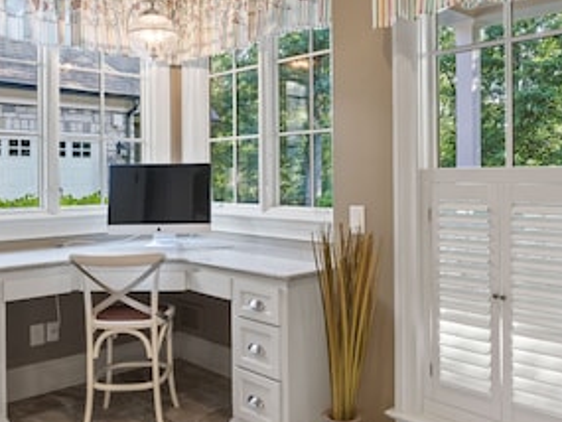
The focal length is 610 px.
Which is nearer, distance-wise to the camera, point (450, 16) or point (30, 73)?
point (450, 16)

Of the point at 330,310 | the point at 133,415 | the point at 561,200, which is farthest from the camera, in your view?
the point at 133,415

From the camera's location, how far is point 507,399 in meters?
2.18

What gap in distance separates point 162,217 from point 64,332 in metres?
0.93

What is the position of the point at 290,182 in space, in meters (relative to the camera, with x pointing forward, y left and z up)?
(3.58, -0.06, 0.17)

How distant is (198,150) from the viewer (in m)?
4.17

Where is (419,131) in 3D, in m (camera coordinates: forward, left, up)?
(2.40, -0.55, 0.32)

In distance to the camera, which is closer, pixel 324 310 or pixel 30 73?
pixel 324 310

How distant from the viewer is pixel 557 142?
2.08 metres

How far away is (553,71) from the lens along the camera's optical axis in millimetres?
2091

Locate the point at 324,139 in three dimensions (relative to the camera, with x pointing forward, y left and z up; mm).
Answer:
(3345, -242, 402)

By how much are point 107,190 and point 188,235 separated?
617 mm

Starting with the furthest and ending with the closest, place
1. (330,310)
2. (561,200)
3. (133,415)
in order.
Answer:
(133,415) → (330,310) → (561,200)

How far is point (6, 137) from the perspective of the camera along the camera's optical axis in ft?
11.6

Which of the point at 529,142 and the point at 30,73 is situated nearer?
the point at 529,142

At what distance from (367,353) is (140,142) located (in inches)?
88.7

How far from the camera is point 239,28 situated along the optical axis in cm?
350

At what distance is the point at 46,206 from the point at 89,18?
45.3 inches

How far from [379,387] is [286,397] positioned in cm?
39

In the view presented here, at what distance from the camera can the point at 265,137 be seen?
366cm

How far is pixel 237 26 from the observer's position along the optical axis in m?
3.50

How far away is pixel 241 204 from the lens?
3.91 metres

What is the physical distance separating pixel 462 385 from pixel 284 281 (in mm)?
797
